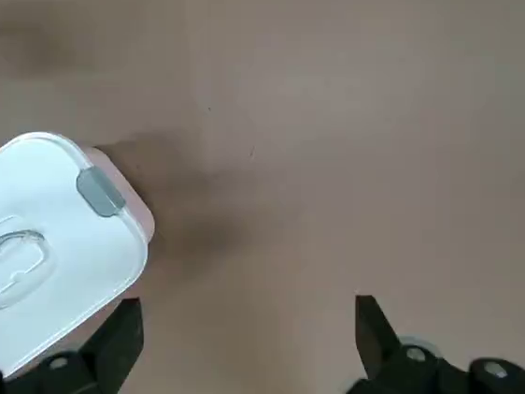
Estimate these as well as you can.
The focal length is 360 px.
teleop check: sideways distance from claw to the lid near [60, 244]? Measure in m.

It comes to 0.270 m left.

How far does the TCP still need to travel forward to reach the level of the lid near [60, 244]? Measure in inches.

Estimated 12.0 in.

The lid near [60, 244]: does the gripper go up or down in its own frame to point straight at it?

You'd move down.

